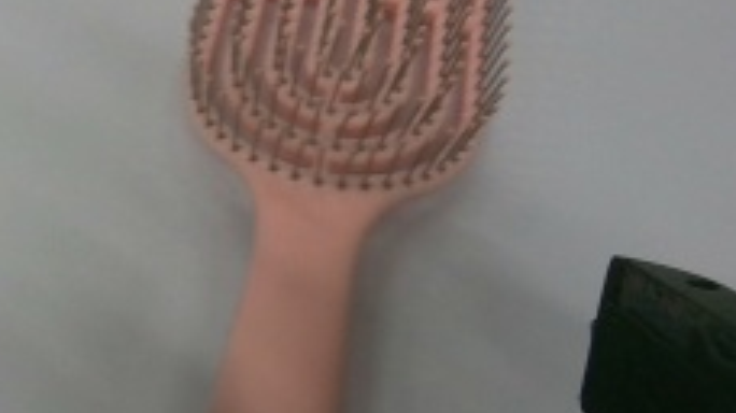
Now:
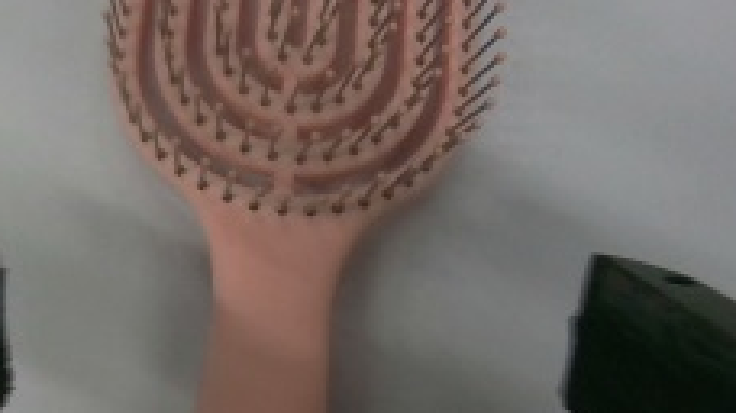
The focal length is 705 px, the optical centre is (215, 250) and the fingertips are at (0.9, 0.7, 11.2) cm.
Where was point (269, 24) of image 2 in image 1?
[316, 53]
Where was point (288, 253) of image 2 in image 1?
[321, 214]
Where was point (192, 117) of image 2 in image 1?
[249, 111]
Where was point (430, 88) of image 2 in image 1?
[448, 109]
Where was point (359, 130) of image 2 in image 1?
[387, 133]
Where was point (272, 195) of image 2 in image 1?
[311, 169]
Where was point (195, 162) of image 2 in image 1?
[248, 143]
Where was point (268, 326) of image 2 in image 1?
[298, 266]
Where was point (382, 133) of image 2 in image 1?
[406, 137]
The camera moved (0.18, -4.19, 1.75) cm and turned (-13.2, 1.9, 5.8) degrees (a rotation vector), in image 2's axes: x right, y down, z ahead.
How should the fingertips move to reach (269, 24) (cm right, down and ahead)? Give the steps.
Match in image 1: (316, 53)
Lens distortion: small
Without the rotation = (316, 53) rotated by (13.2, -1.9, -5.8) degrees = (270, -146)
Parallax in y = -146 - 24 = -170 px
Pixels from centre = -146 - 250 = -396 px
Depth = (focal length * move down - pixels from centre * move ahead) / parallax = (705 * (-4.19) - (-396) * 1.75) / (-170) = (-2953.95 - (-693)) / (-170) = -2260.95 / (-170) = 13.3 cm
Right of the camera = (x - centre x) * depth / focal length = (269 - 215) * 13.3 / 705 = 1.0 cm
Down from the camera = (y - centre y) * depth / focal length = (24 - 250) * 13.3 / 705 = -4.3 cm
From the fingertips = (right, down, depth) - fingertips = (1.0, -4.3, 13.3) - (0.9, 0.7, 11.2) = (0.1, -5.0, 2.1) cm
Between the fingers? no
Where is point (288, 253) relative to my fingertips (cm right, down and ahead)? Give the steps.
Match in image 1: (321, 214)
Lens distortion: small
Without the rotation = (321, 214) rotated by (13.2, -1.9, -5.8) degrees = (288, 37)
Parallax in y = 37 - 253 = -216 px
Pixels from centre = 37 - 250 = -213 px
Depth = (focal length * move down - pixels from centre * move ahead) / parallax = (705 * (-4.19) - (-213) * 1.75) / (-216) = (-2953.95 - (-372.75)) / (-216) = -2581.2 / (-216) = 11.9 cm
Right of the camera = (x - centre x) * depth / focal length = (288 - 215) * 11.9 / 705 = 1.2 cm
Down from the camera = (y - centre y) * depth / focal length = (253 - 250) * 11.9 / 705 = 0.1 cm
From the fingertips = (right, down, depth) - fingertips = (1.2, 0.1, 11.9) - (0.9, 0.7, 11.2) = (0.3, -0.6, 0.7) cm
Between the fingers? maybe
